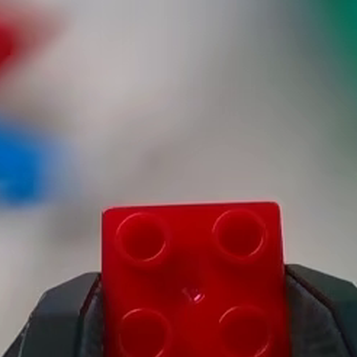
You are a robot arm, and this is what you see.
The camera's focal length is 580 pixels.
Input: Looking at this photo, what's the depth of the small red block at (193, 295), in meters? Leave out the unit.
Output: 0.09
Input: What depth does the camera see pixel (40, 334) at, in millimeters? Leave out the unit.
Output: 71
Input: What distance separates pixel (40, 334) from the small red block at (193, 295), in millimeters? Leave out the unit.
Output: 30
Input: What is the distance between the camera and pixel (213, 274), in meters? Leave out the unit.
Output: 0.09
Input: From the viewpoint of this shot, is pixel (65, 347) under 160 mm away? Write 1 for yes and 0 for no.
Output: 1
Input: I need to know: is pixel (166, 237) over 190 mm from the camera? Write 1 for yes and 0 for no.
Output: 0
